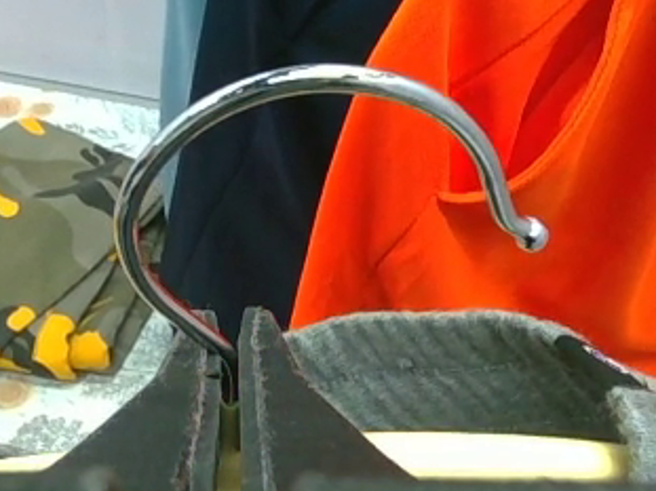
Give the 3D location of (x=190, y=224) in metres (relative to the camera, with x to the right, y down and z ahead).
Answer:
(-0.081, -0.012, 0.485)

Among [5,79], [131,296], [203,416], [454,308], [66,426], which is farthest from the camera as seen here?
[5,79]

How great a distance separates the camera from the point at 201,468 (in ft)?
0.262

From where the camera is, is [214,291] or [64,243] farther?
[64,243]

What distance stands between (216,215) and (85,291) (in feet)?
0.763

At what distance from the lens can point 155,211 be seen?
707mm

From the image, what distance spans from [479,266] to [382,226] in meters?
0.051

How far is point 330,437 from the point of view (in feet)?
0.294

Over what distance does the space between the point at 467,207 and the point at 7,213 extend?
49.0 cm

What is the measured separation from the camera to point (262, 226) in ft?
1.538

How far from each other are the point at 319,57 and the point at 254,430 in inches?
12.79

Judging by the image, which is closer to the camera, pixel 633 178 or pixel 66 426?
pixel 633 178

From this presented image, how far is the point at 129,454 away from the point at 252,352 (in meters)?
0.038

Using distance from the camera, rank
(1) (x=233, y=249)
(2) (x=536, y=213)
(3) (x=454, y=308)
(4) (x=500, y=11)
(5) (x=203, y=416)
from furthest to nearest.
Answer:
1. (1) (x=233, y=249)
2. (3) (x=454, y=308)
3. (2) (x=536, y=213)
4. (4) (x=500, y=11)
5. (5) (x=203, y=416)

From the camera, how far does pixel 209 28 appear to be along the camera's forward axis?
1.291 feet

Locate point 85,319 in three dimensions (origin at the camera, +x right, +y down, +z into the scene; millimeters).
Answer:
(-189, 58, 633)

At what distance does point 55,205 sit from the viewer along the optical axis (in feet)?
2.282

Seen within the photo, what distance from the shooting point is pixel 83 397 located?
0.621 meters

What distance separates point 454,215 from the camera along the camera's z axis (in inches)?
12.95

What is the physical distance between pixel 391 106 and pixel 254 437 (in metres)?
0.222

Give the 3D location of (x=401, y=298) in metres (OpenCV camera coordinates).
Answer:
(0.031, 0.022, 0.359)

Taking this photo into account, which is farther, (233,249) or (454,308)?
(233,249)

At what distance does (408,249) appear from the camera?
0.340 metres
